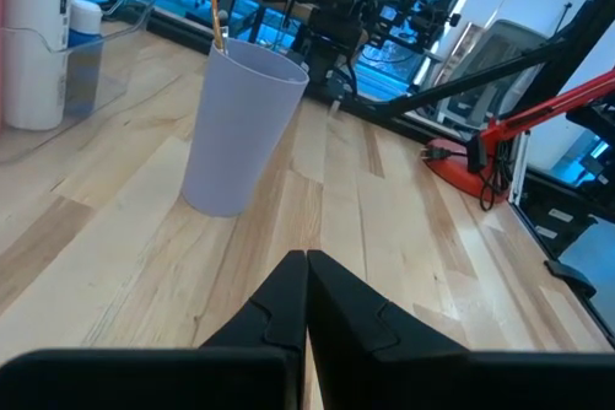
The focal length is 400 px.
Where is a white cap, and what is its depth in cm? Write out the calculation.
Location: (86, 11)
Edge pixels: (85, 33), (87, 2)
Size in the image = √((87 - 85)² + (33 - 2)²) = 31 px
Real size ≈ 2.6 cm
Depth = focal length × real size / size in the image = 400 × 2.6 / 31 = 33.5 cm
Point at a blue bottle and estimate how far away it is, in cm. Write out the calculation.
Location: (84, 68)
Edge pixels: (81, 117), (88, 2)
Size in the image = √((88 - 81)² + (117 - 2)²) = 115 px
Real size ≈ 10.4 cm
Depth = focal length × real size / size in the image = 400 × 10.4 / 115 = 36.2 cm
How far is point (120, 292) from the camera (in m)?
0.24
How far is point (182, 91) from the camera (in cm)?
53.0
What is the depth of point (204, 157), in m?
0.32
